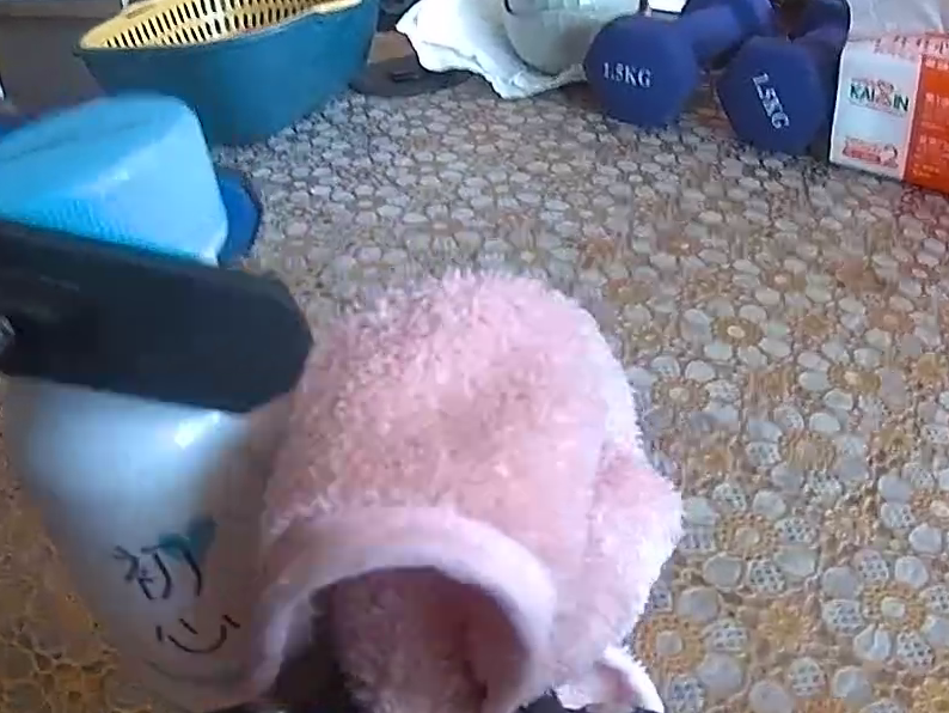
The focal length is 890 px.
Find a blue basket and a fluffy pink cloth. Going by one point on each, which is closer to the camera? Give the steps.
Blue basket: pixel (248, 42), depth ≈ 42.8 cm
Fluffy pink cloth: pixel (463, 461), depth ≈ 11.3 cm
Comparison: 11.3 < 42.8
Closer: fluffy pink cloth
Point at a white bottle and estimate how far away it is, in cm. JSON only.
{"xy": [152, 544], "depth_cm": 12.3}
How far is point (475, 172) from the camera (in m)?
0.437
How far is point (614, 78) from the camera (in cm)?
44.8
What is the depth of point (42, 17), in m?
3.030
